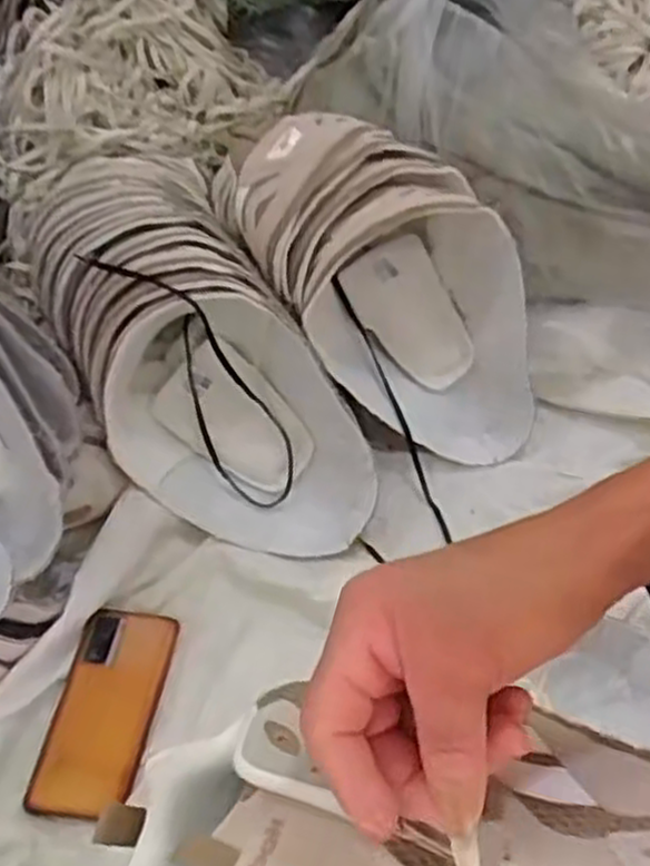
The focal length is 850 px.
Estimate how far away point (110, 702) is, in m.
0.680
